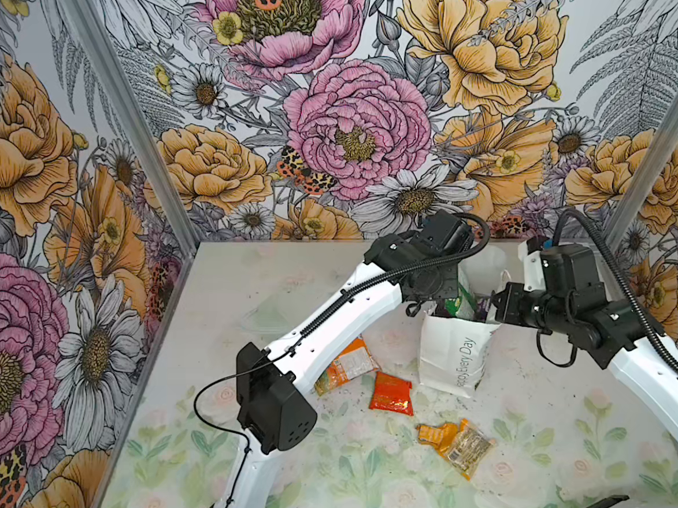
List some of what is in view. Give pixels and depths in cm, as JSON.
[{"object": "small red snack packet", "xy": [388, 393], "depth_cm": 92.3}, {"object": "small clear cracker packet", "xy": [469, 447], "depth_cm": 85.7}]
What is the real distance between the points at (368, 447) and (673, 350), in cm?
57.5
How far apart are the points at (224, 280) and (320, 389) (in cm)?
42.1
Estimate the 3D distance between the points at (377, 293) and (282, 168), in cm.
65.4
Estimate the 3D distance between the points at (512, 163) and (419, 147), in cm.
23.6
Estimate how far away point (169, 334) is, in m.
1.035
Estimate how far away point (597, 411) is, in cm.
92.4
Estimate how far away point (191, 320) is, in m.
1.067
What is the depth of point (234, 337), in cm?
103.8
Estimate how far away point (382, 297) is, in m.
0.549
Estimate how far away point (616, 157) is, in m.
1.078
